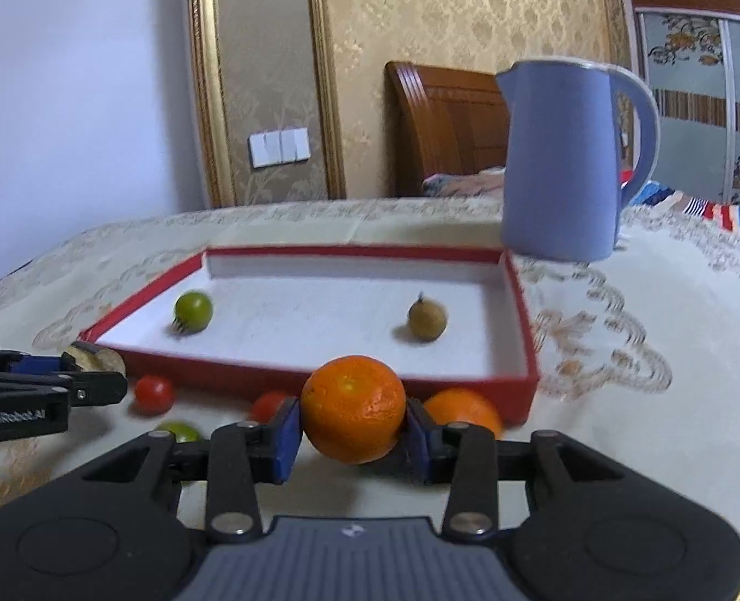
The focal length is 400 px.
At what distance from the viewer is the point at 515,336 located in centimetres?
26.9

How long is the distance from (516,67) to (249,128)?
0.81m

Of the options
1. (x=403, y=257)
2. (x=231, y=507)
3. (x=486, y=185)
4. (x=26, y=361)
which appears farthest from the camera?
(x=486, y=185)

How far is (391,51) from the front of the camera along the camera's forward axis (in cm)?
121.6

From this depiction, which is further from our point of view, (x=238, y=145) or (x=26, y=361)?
(x=238, y=145)

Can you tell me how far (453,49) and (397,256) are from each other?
1.39 metres

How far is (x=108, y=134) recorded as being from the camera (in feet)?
2.81

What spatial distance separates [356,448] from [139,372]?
20.8cm

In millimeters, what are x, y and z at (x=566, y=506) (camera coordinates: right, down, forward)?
(34, 34, 56)

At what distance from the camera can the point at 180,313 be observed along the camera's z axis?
315 millimetres

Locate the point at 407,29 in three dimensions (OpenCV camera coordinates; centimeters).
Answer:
(14.6, -97.3, 121.8)

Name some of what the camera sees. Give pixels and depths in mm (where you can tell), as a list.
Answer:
- blue jug (562, 164): 397 mm
- green fruit (178, 430)

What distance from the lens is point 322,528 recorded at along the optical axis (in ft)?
0.18

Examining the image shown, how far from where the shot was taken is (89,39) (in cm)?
71.9

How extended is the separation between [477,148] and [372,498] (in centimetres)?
145.7

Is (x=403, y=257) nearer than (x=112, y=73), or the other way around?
(x=403, y=257)

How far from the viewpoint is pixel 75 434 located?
20.9 cm

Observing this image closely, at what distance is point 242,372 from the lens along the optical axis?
22.9 centimetres
